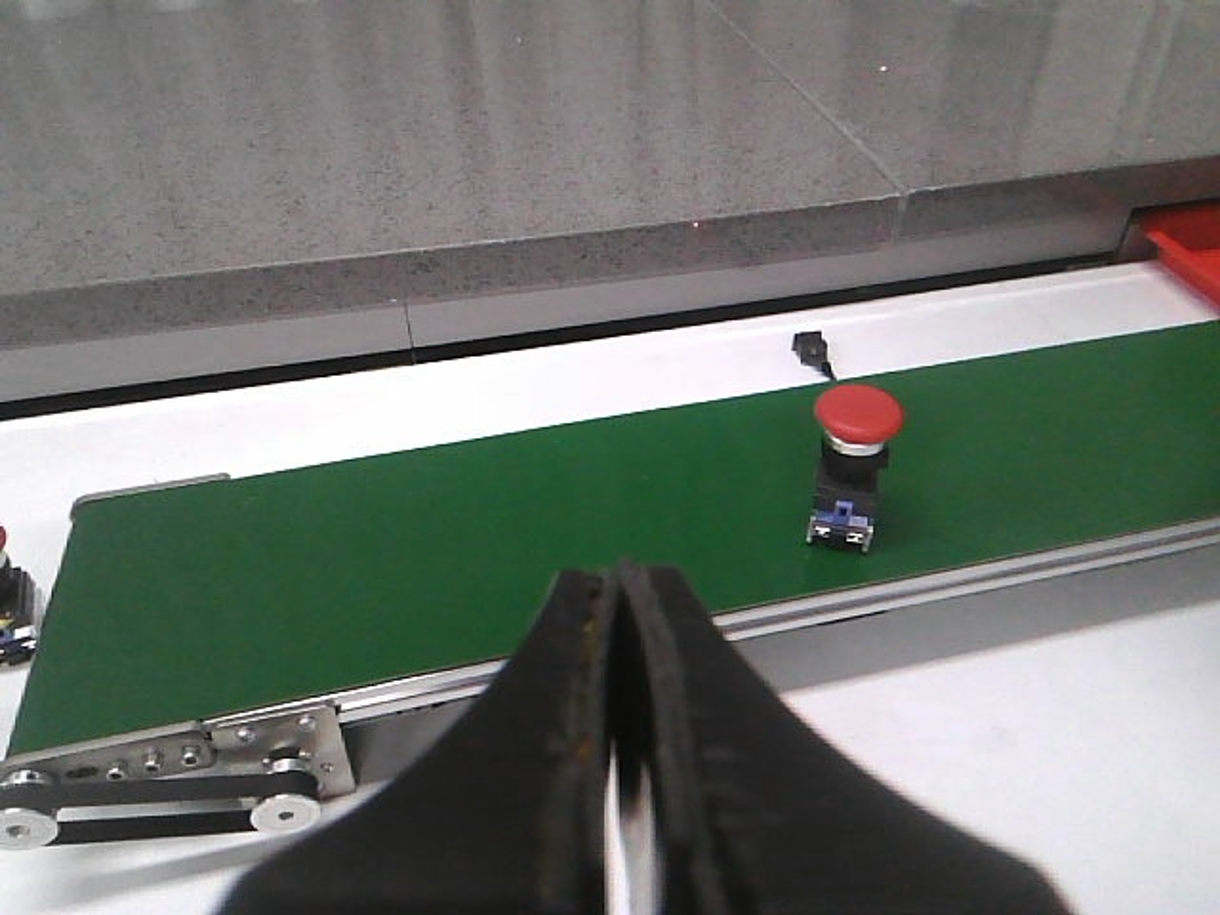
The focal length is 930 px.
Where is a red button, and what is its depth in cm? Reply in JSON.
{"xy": [854, 416], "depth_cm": 41.7}
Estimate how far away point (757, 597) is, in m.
0.428
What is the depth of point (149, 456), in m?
0.618
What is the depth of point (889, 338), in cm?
70.7
